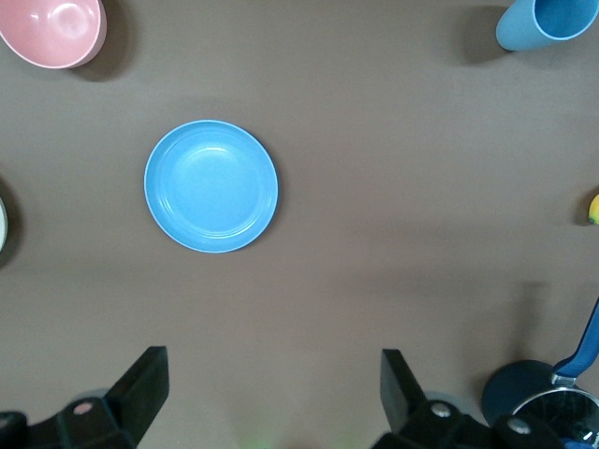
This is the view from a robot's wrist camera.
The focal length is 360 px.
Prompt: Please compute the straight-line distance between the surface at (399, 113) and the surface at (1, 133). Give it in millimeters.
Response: 594 mm

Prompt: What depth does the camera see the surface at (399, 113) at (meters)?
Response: 0.533 m

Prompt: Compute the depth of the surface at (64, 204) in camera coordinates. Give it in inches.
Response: 22.1 in

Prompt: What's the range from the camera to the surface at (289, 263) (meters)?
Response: 0.582 m

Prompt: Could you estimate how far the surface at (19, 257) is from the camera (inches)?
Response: 22.8 in

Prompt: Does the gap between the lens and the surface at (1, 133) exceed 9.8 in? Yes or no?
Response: Yes

